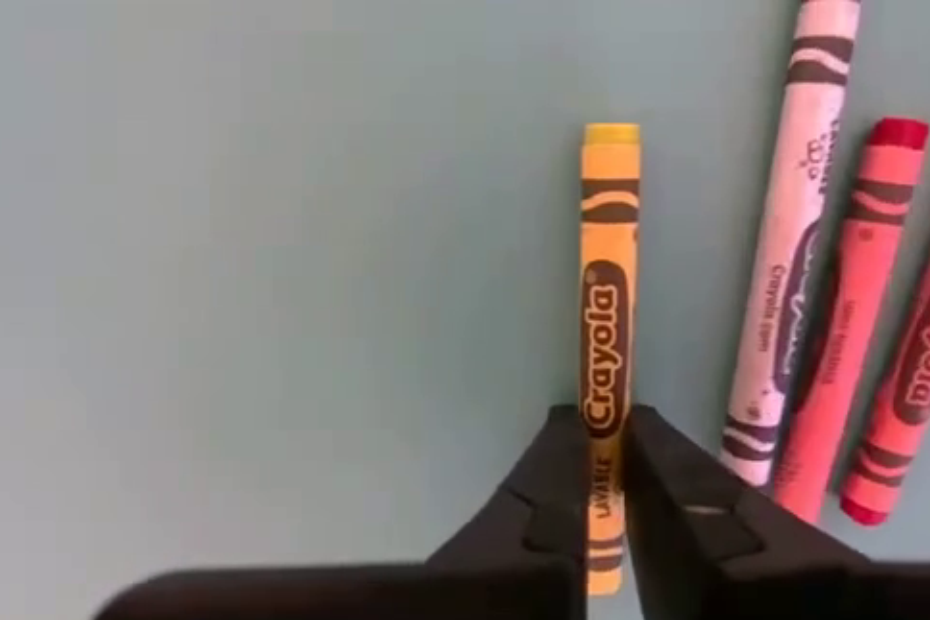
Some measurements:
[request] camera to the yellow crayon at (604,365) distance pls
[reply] 10 centimetres.
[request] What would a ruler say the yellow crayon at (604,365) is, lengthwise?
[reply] 8 centimetres.
